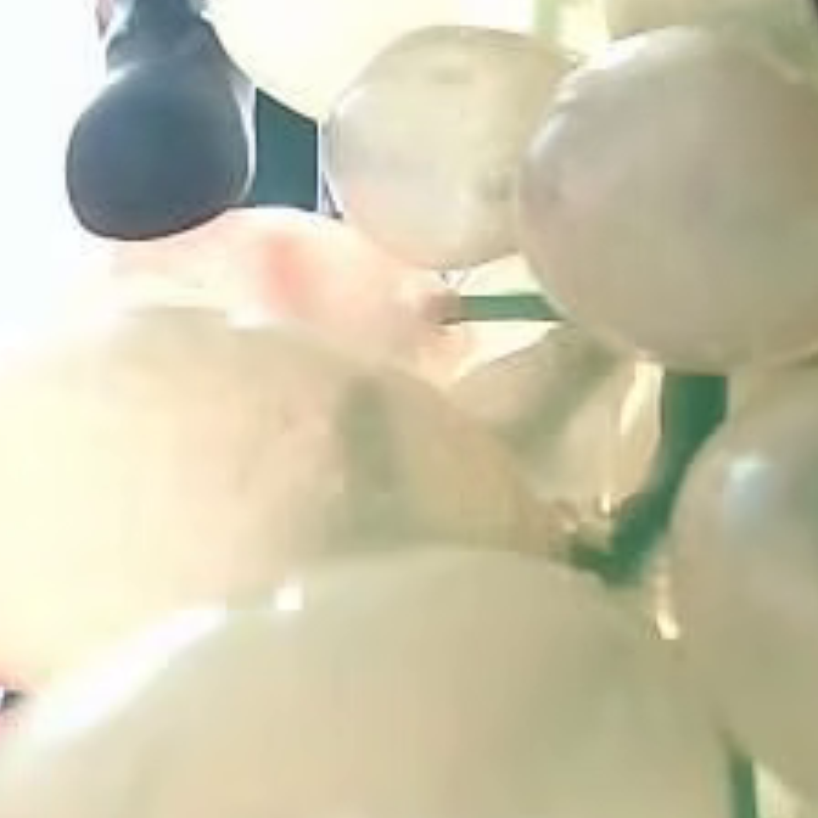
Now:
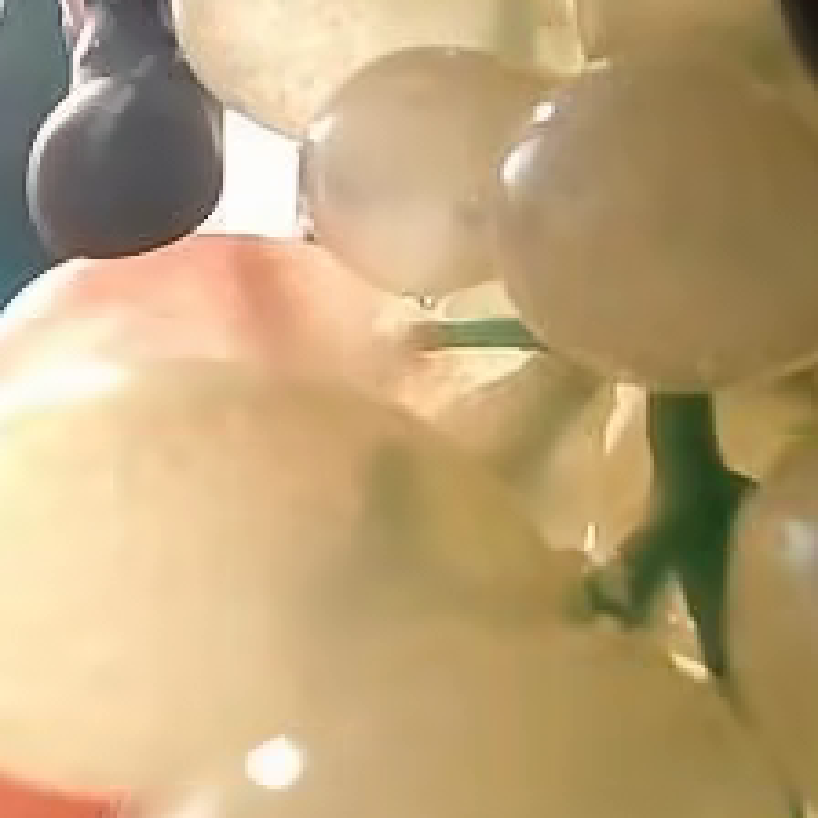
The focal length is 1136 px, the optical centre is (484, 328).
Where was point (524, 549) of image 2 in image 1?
moved
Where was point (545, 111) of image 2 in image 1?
moved
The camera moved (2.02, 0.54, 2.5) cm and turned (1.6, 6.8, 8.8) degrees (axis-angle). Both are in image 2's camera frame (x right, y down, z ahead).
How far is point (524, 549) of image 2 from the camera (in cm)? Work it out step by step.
In image 1: it moved, so can't triangulate
Estimated depth ≈ 8.2 cm
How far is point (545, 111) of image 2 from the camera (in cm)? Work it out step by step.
In image 1: it moved, so can't triangulate
Estimated depth ≈ 7.7 cm
